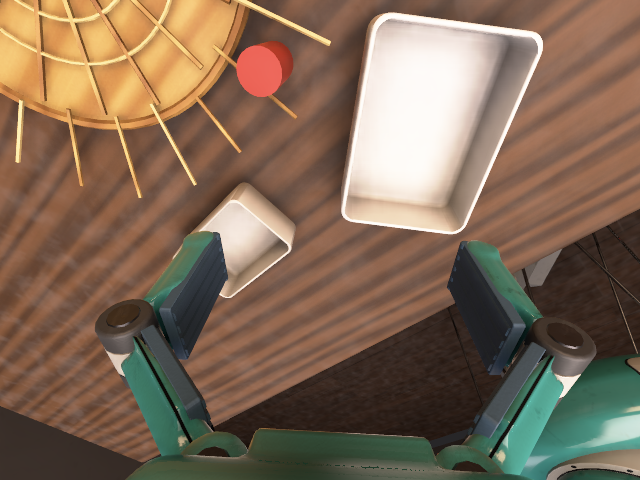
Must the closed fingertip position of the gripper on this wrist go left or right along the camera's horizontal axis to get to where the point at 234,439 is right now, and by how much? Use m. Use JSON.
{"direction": "left", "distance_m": 0.025}

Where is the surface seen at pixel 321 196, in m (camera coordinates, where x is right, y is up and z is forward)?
(0.002, 0.052, 0.386)

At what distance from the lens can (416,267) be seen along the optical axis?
1.437 feet

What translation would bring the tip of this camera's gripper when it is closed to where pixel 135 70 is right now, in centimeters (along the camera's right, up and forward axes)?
(-18.2, 16.8, 16.6)

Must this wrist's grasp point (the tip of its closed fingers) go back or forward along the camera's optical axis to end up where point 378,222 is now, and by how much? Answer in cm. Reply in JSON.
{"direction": "forward", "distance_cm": 19.7}

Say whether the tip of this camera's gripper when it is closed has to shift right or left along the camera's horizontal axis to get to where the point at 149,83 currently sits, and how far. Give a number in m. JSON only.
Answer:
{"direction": "left", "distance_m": 0.174}

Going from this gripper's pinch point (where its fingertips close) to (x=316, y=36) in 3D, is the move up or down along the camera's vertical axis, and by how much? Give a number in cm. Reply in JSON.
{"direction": "up", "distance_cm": 18.3}

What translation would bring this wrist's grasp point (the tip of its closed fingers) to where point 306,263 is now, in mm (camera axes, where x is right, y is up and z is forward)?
(-26, -25, 310)

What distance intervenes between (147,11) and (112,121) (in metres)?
0.12

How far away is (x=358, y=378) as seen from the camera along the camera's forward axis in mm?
1857

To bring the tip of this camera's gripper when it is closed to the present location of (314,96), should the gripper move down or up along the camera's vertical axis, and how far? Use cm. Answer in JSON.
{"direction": "up", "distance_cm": 15.3}

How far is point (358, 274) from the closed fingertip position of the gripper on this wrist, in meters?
0.32

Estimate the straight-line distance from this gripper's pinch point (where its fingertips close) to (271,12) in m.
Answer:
0.24

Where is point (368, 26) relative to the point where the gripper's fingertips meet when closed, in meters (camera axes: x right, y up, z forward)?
(0.035, 0.193, 0.141)

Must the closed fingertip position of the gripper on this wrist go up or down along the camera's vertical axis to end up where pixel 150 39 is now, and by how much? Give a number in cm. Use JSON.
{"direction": "up", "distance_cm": 18.9}

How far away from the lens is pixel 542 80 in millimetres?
303

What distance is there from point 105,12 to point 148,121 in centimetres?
9.2

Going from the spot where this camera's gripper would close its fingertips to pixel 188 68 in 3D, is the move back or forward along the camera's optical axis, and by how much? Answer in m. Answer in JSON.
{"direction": "forward", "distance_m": 0.166}

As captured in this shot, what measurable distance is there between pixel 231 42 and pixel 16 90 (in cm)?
23.3

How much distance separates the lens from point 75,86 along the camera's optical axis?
318 mm
